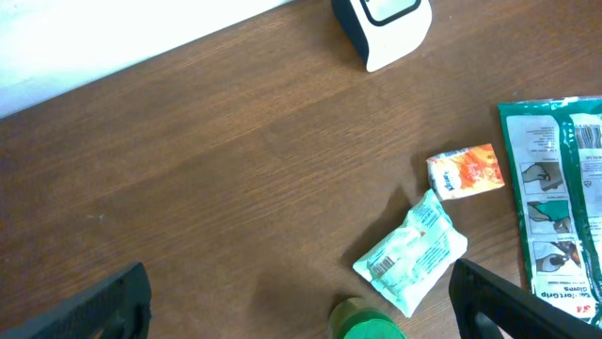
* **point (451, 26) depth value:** 427 mm
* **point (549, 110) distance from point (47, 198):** 644 mm
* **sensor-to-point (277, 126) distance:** 394 mm
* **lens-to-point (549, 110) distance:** 392 mm
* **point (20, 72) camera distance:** 348 mm
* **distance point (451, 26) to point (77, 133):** 523 mm
